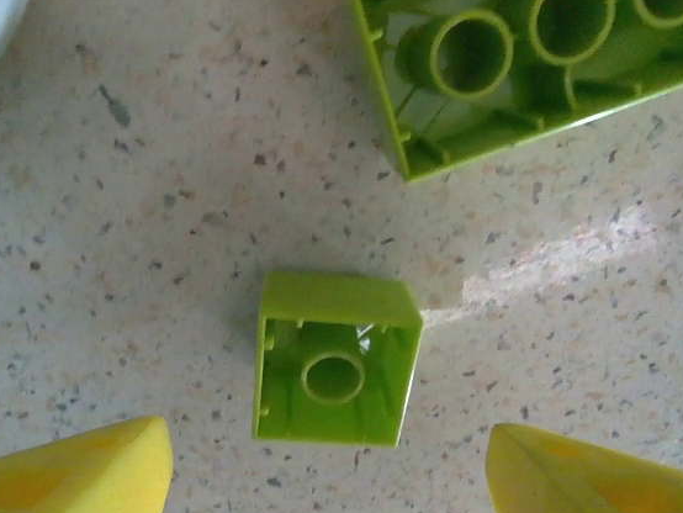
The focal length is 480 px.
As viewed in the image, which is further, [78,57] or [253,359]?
[253,359]

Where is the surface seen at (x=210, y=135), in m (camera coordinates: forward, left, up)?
(0.098, 0.027, 0.025)

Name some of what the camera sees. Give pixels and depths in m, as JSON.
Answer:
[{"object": "long lime lego", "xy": [544, 61], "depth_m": 0.079}, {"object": "small lime green lego", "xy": [337, 376], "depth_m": 0.101}]

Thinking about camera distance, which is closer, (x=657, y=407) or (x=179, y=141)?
(x=179, y=141)

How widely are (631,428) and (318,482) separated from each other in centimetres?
9.1

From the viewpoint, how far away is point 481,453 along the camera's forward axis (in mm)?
136

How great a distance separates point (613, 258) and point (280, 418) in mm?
86

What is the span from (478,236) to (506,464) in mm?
49

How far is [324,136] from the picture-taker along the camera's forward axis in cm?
10.0

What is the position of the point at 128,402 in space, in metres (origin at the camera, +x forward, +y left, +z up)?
(0.121, 0.056, -0.038)

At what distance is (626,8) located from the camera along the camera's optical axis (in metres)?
0.078

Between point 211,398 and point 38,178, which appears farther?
point 211,398

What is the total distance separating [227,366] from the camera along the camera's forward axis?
119 mm

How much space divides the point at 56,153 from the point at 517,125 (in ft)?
0.297

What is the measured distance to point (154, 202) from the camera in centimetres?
10.3

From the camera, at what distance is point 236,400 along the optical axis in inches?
4.86

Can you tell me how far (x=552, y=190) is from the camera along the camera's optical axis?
0.356ft

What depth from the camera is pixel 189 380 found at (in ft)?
0.394
